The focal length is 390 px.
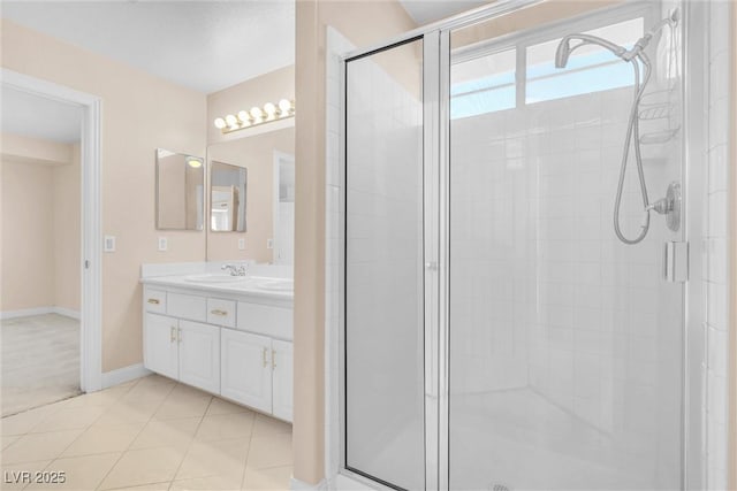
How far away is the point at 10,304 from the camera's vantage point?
5375mm

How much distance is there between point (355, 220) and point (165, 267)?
89.0 inches

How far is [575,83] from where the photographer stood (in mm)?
1255

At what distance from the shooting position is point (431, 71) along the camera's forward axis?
149cm

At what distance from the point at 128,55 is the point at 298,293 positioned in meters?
2.49

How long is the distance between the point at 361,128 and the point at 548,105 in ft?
2.48

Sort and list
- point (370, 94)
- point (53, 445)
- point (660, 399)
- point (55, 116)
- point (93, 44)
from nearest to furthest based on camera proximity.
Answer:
point (660, 399) < point (370, 94) < point (53, 445) < point (93, 44) < point (55, 116)

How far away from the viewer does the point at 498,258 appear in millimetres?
1384

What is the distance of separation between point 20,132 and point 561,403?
21.2 feet

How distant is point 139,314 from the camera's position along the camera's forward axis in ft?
10.2

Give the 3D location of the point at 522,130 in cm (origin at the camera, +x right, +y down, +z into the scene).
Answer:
(52, -39, 133)

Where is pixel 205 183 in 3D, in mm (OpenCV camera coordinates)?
(-1457, -556, 3475)

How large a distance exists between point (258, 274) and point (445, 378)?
1.99 metres

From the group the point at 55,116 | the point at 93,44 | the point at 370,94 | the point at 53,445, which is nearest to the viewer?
the point at 370,94

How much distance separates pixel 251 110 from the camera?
10.2ft

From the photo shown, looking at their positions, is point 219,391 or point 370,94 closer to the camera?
point 370,94

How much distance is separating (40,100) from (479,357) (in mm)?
4650

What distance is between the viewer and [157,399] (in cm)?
267

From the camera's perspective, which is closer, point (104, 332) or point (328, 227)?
point (328, 227)

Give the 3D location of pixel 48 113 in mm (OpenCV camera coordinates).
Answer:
(-3412, -1414, 4148)

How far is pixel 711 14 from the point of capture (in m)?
1.00

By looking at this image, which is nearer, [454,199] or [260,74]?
[454,199]

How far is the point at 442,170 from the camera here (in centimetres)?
147
